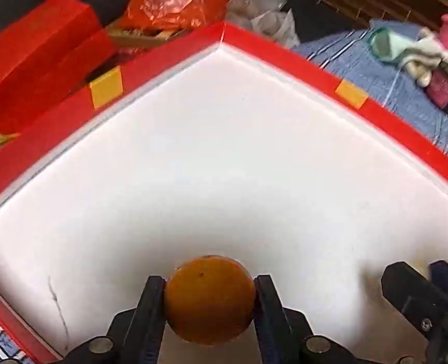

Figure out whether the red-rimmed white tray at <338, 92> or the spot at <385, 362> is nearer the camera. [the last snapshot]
spot at <385, 362>
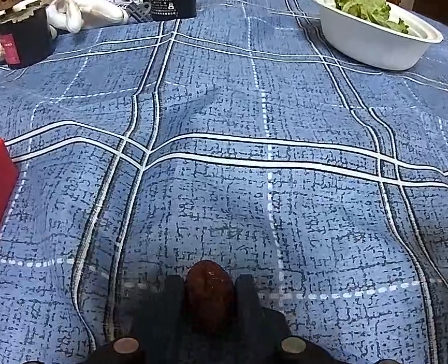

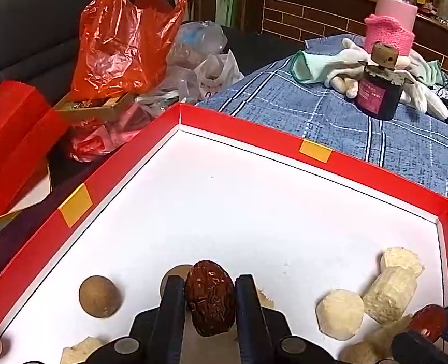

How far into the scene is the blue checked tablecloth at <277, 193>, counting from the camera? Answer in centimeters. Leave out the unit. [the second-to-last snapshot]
15.7
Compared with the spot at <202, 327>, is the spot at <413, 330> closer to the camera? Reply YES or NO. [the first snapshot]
NO
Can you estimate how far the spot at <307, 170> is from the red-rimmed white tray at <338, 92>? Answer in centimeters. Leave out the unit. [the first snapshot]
8.9
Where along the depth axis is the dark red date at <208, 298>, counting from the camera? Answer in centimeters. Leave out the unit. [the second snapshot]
10.8
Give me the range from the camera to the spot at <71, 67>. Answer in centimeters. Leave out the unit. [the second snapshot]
25.4
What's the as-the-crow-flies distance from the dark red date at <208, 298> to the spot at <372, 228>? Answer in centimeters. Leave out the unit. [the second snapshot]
9.1
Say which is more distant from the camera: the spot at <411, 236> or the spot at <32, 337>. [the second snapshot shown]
spot at <411, 236>
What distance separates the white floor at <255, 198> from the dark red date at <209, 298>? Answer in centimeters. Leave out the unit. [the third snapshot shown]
12.6
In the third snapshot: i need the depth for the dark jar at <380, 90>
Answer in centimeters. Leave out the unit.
34.1
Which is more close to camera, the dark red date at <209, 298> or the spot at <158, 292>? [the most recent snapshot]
dark red date at <209, 298>
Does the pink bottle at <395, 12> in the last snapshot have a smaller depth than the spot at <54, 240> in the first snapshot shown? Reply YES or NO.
NO
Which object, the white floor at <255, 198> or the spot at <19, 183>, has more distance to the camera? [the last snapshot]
spot at <19, 183>
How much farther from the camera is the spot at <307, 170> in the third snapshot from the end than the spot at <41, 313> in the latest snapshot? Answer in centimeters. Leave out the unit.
5.1
